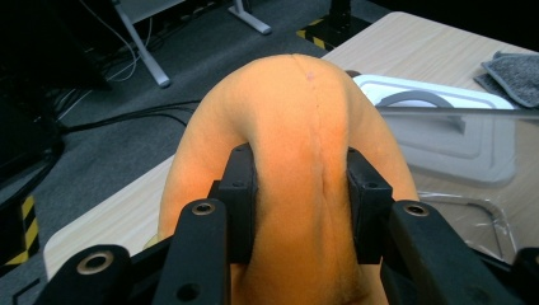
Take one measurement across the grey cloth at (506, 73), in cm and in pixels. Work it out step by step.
True size ≈ 7.1 cm
Edge pixels: (506, 99), (507, 54)
Size in the image = √((507 − 506)² + (99 − 54)²) = 45 px
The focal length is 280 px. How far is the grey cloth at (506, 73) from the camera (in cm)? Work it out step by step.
Distance from the camera = focal length × true size / size in the image = 280 × 7.1 / 45 = 44.2 cm
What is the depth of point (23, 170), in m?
1.366
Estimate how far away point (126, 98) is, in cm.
163.4
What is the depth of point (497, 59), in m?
0.425
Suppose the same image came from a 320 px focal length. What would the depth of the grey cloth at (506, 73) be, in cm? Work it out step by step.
Distance from the camera = focal length × true size / size in the image = 320 × 7.1 / 45 = 50.5 cm
